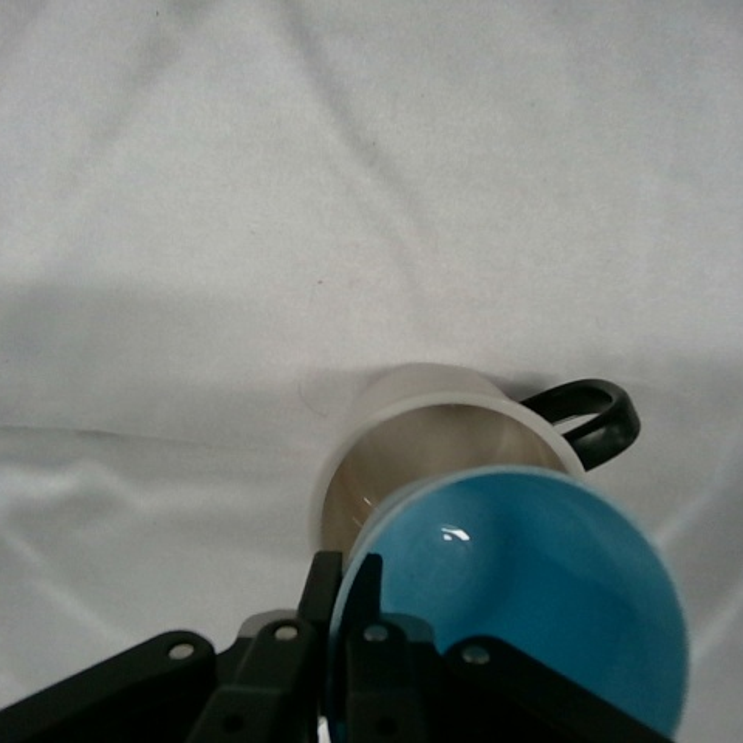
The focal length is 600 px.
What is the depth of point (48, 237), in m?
0.27
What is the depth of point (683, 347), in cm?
27.1
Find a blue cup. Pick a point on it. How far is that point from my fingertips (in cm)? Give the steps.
Where the fingertips would meet: pixel (346, 604), depth ≈ 16.4 cm
Blue cup: pixel (511, 553), depth ≈ 19.0 cm
Ahead = object depth − fingertip depth = 19.0 − 16.4 = 2.6 cm
Right of the fingertips ≈ 5.1 cm
Down from the fingertips ≈ -0.7 cm
Distance = √(ahead² + right² + down²) = √(2.6² + 5.1² + (-0.7)²) = 5.8 cm
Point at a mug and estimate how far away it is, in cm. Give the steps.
Location: (429, 418)
Opposite edges: (319, 478), (610, 383)
Size in pixels = √((610 − 319)² + (478 − 383)²) = 306 px
Physical size ≈ 12.9 cm
Depth = focal length × physical size / size in pixels = 600 × 12.9 / 306 = 25.3 cm
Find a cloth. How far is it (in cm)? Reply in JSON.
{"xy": [174, 220], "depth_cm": 26.3}
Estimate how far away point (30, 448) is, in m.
0.28
